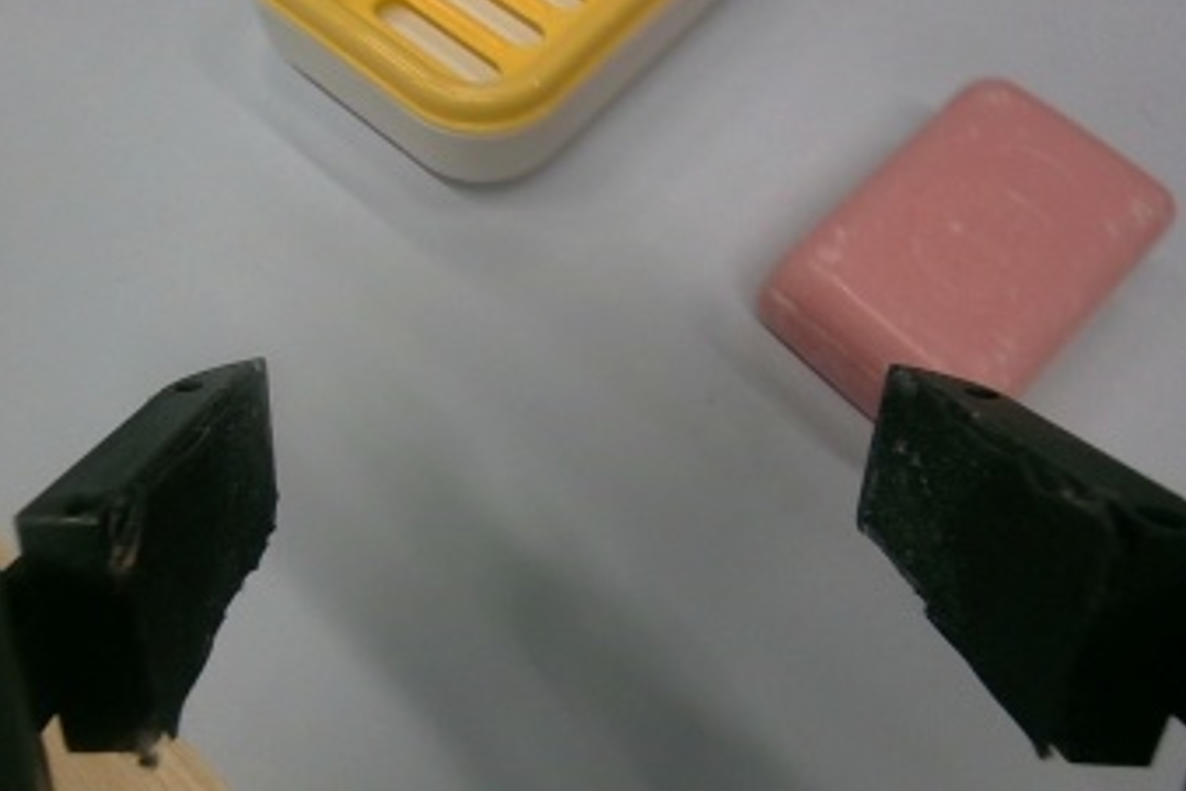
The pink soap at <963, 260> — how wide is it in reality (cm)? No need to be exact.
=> 5 cm
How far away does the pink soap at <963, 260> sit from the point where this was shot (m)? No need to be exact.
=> 0.15 m
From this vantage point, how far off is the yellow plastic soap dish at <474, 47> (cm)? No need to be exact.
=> 20 cm
